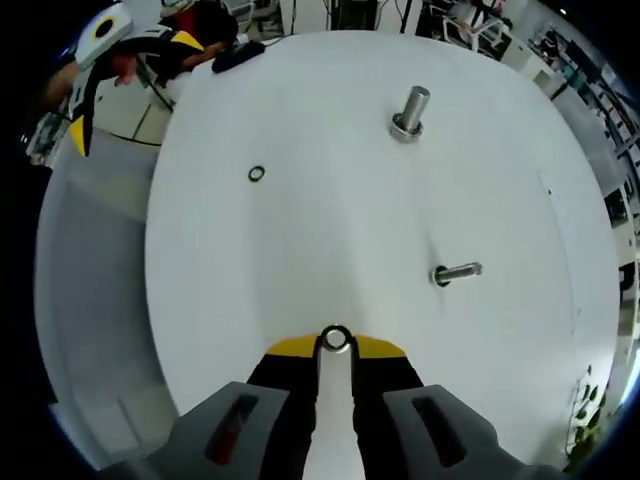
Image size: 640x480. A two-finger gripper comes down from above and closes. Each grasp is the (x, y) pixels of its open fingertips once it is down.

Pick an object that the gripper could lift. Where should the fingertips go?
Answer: [[391, 105], [433, 118]]

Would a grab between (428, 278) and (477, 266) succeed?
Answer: Yes

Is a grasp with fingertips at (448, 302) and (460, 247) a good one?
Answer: Yes

